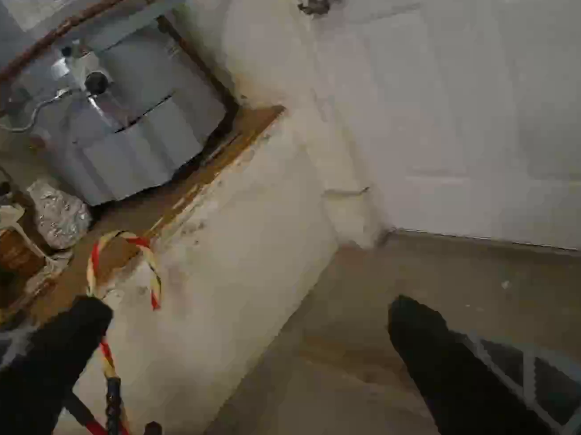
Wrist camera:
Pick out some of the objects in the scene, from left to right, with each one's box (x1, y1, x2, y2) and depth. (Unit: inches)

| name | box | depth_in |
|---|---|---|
| silver foil object | [26, 178, 91, 250] | 49.0 |
| gray vented metal panel | [75, 95, 204, 202] | 45.9 |

